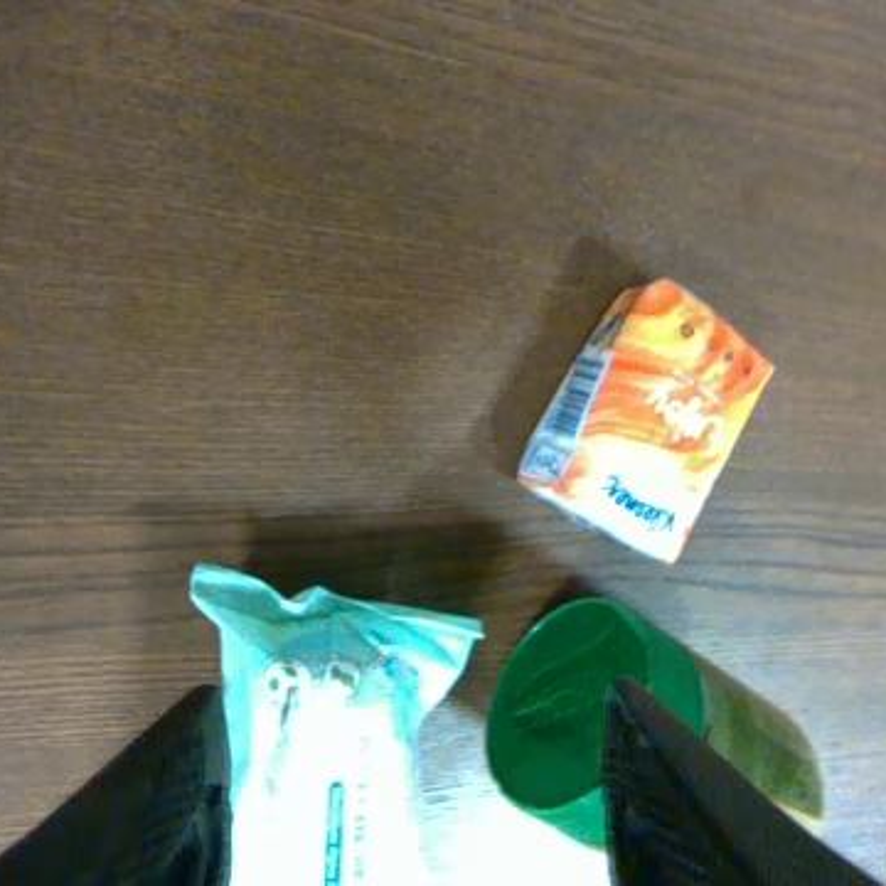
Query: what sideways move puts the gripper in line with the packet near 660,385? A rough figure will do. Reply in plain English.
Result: The left/right displacement of the packet near 660,385 relative to the tool tip is 7 cm right.
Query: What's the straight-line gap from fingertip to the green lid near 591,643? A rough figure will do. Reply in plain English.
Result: The green lid lies roughly 15 cm from the fingertips.
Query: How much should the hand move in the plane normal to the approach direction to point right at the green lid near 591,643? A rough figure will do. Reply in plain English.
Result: The in-plane displacement from the gripper axis to the green lid near 591,643 amounts to 5 cm right and 9 cm down.
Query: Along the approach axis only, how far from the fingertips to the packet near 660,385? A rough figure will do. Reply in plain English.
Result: For the fingertips to be even with the packet near 660,385, the arm must advance 16 cm.
